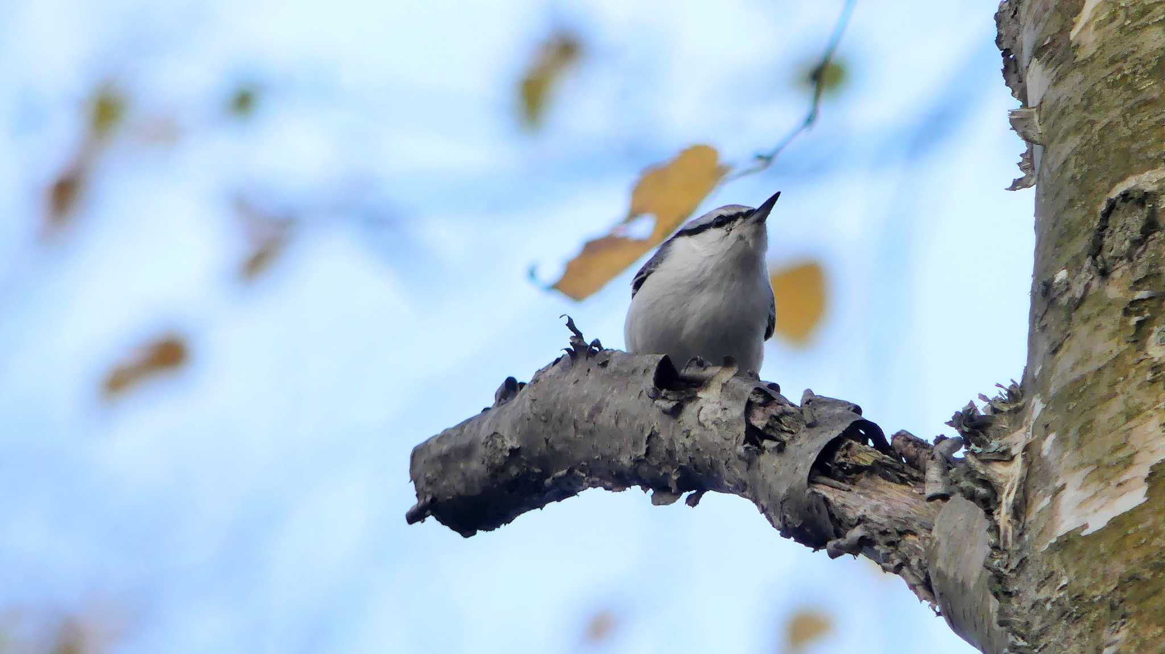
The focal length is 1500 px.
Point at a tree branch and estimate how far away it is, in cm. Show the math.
Position in the image: (682, 456)
Opposite edges: (416, 447), (924, 484)
Size in the image = √((924 − 416)² + (484 − 447)²) = 509 px
Real size ≈ 17.0 cm
Distance from the camera = focal length × real size ÷ size in the image = 1500 × 17.0 ÷ 509 = 50.1 cm
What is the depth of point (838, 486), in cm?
45.2
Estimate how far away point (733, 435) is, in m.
0.478
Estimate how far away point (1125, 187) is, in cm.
40.6
